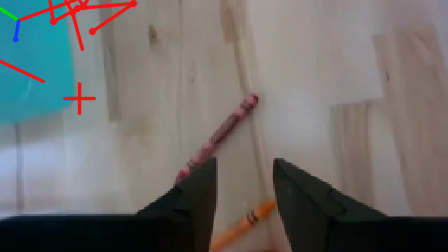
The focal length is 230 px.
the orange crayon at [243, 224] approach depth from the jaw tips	3.8cm
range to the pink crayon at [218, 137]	17.5cm
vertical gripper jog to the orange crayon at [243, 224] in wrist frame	Down 7.0cm
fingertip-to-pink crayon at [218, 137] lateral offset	Left 1.7cm
